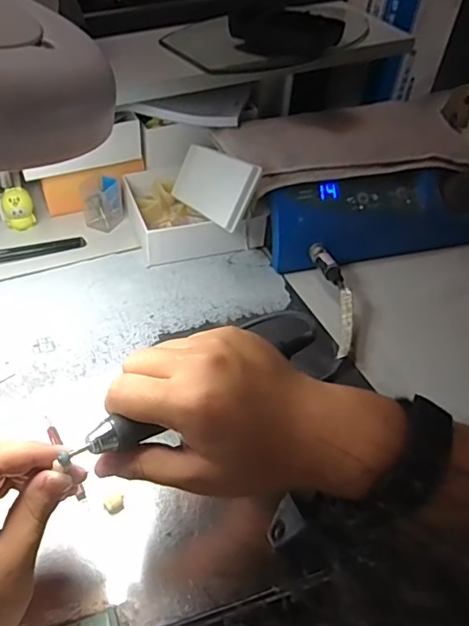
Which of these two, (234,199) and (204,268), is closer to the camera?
(234,199)

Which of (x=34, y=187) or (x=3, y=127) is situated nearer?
(x=3, y=127)

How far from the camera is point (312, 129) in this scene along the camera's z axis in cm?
60.0

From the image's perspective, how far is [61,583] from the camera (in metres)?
0.312

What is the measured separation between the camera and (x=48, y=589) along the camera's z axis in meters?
0.309

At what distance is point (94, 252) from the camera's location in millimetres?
569

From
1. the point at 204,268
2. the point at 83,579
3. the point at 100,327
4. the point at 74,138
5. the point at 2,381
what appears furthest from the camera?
the point at 204,268

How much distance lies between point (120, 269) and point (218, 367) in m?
0.301

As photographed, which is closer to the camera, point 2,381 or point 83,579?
point 83,579

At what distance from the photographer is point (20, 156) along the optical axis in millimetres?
202

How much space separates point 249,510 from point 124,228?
35.0cm

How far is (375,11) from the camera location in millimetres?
705

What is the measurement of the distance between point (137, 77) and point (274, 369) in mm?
431

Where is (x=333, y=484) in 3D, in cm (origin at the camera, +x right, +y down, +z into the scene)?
(5.2, 9.3, 29.0)

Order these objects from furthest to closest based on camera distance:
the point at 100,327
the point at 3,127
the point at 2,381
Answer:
the point at 100,327
the point at 2,381
the point at 3,127

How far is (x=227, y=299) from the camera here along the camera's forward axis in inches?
20.54

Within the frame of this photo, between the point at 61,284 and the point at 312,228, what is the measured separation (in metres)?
0.252

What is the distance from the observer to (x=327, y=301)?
528mm

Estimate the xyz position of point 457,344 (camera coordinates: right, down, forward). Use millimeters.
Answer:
(192, 31, 508)

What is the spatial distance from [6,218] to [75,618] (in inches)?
17.37

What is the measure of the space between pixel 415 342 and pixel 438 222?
158mm

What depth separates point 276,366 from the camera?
0.303m

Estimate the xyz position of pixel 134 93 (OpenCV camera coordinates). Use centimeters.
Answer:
(-11.3, -23.6, 60.0)
